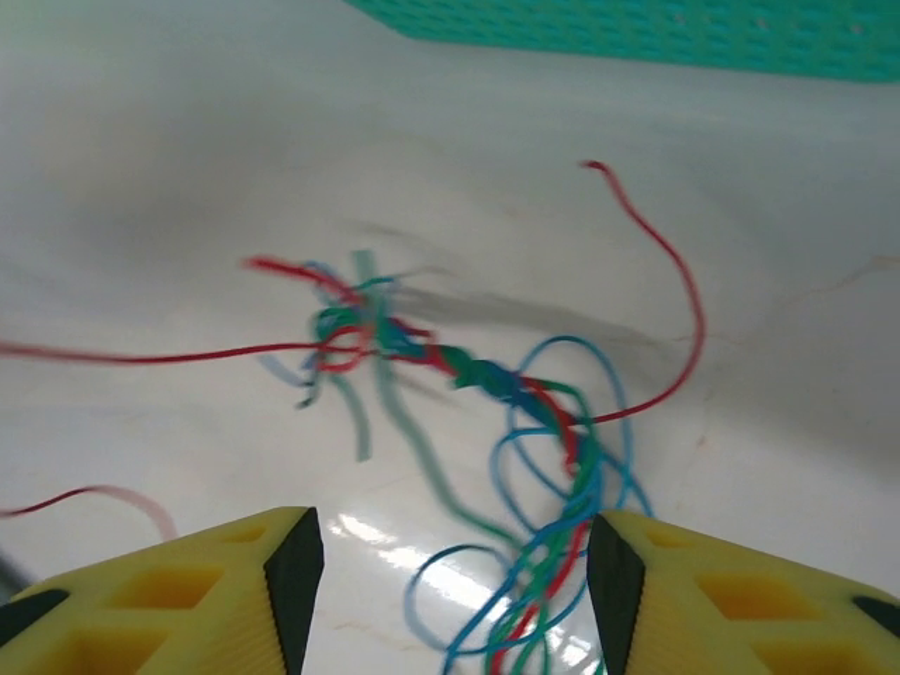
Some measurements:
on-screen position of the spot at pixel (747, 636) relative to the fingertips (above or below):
Below
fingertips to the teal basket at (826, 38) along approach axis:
91 mm
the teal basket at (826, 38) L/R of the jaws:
Right
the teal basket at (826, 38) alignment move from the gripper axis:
94 mm to the right; 78 mm up
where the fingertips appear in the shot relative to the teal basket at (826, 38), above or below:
Below
